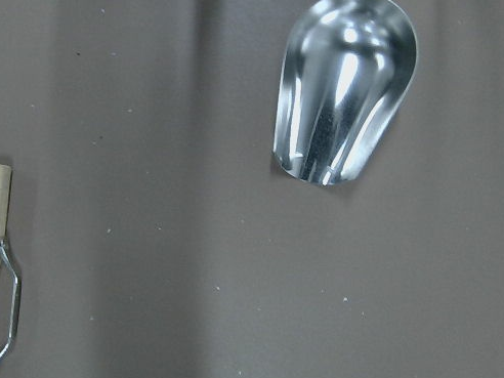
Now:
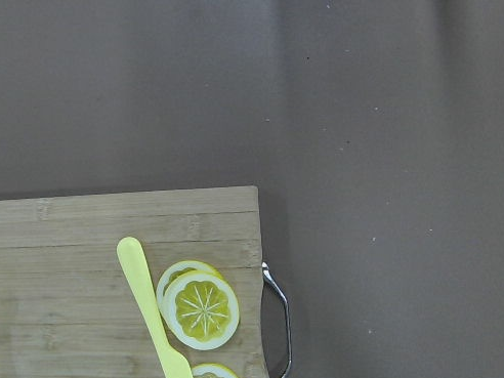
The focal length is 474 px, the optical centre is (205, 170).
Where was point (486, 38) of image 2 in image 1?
[232, 62]
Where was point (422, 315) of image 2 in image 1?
[140, 306]
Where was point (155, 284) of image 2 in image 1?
out of view
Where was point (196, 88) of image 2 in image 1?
out of view
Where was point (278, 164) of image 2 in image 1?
[35, 148]
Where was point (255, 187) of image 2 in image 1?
[6, 167]
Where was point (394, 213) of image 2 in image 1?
[131, 208]
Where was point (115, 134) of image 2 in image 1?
out of view
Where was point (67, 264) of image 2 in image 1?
out of view
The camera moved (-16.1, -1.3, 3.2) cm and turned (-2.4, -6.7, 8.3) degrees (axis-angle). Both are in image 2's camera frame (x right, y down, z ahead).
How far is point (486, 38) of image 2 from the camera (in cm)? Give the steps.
Same point in image 1: (232, 62)
Lens distortion: small
Without the rotation = (232, 62) rotated by (2.4, 6.7, -8.3) degrees = (271, 33)
Shift in x = 271 - 486 = -215 px
Pixels from centre = 271 - 205 = 66 px
Depth = (focal length * move right - pixels from centre * move ahead) / shift = (474 * (-16.1) - 66 * 3.2) / (-215) = (-7631.4 - 211.2) / (-215) = -7842.6 / (-215) = 36.5 cm
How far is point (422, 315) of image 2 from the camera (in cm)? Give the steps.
Same point in image 1: (140, 306)
Lens distortion: small
Without the rotation = (140, 306) rotated by (2.4, 6.7, -8.3) degrees = (215, 288)
Shift in x = 215 - 422 = -207 px
Pixels from centre = 215 - 205 = 10 px
Depth = (focal length * move right - pixels from centre * move ahead) / shift = (474 * (-16.1) - 10 * 3.2) / (-207) = (-7631.4 - 32) / (-207) = -7663.4 / (-207) = 37.0 cm
